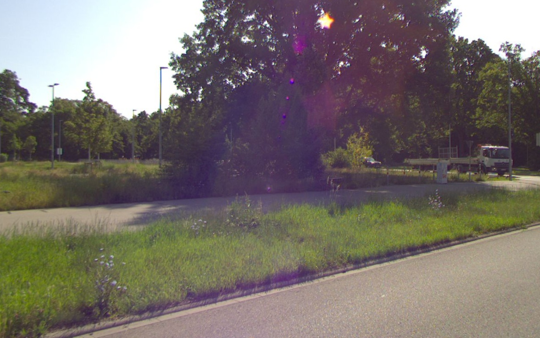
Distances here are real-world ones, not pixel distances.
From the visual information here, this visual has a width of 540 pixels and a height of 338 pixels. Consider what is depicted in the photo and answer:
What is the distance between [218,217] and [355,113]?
28.5m

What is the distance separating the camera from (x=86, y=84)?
32661 millimetres

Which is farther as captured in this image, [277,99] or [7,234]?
[277,99]

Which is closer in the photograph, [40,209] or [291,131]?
[40,209]

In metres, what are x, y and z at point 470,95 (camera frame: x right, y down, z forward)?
(33.11, -11.74, 74.44)

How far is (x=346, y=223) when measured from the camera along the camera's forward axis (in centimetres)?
868

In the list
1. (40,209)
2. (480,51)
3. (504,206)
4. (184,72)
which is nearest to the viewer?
(40,209)

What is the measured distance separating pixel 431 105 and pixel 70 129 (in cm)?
2582

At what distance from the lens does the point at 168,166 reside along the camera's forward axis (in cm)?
1516

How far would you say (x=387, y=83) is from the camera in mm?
31782

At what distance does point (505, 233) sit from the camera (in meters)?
9.14

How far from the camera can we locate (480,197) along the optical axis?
13275 mm

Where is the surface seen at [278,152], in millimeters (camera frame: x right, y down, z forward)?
(313, -609, 17583)

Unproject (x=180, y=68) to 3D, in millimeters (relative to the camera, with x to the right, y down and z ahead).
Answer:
(-6862, -7463, 34696)

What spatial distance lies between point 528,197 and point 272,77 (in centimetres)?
1721

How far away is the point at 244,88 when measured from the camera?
99.8 feet

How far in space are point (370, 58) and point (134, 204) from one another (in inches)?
1003

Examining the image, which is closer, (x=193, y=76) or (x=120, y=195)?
(x=120, y=195)

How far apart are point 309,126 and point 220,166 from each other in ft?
15.3

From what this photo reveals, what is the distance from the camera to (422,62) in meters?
34.2

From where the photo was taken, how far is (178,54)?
3397 cm

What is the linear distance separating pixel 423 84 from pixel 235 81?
12.8 metres

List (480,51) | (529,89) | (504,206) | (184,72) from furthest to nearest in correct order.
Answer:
1. (480,51)
2. (529,89)
3. (184,72)
4. (504,206)
